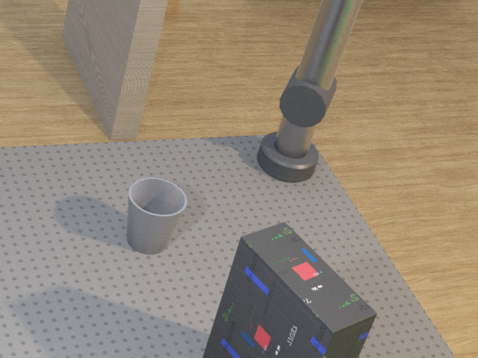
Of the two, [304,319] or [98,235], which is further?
[98,235]

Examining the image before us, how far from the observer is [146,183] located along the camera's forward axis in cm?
162.4

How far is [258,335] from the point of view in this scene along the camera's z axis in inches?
54.38

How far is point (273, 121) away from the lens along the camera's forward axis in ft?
11.167

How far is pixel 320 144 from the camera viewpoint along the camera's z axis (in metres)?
3.368

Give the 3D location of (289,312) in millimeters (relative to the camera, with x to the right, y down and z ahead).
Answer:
(57, 150, 1324)

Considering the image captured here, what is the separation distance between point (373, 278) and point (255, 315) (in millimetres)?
366

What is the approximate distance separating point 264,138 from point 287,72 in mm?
1805

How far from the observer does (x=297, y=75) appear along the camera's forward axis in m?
1.753

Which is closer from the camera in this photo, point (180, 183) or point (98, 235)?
point (98, 235)

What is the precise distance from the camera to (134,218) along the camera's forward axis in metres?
1.586

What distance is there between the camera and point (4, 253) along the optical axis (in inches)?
61.32

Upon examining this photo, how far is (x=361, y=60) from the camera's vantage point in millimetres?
3795

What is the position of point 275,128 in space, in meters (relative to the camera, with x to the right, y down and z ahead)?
(0.104, -0.144, 3.376)

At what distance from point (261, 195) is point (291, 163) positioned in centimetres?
7.2

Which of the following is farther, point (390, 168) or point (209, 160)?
point (390, 168)

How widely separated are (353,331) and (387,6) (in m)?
2.960

